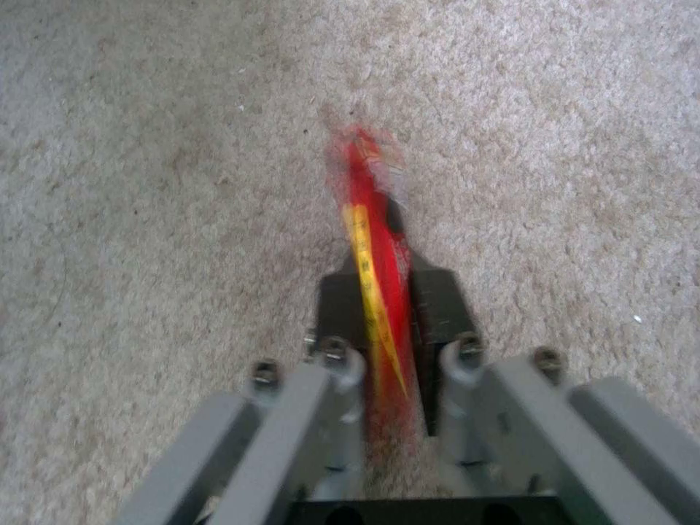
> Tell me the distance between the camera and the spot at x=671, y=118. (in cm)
13.5
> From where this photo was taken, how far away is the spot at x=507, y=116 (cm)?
13.6
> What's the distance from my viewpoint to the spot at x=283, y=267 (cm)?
12.1
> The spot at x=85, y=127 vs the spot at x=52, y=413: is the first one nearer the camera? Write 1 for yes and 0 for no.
0
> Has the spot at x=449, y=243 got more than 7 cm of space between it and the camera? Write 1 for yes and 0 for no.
1
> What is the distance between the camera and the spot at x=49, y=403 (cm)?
11.0
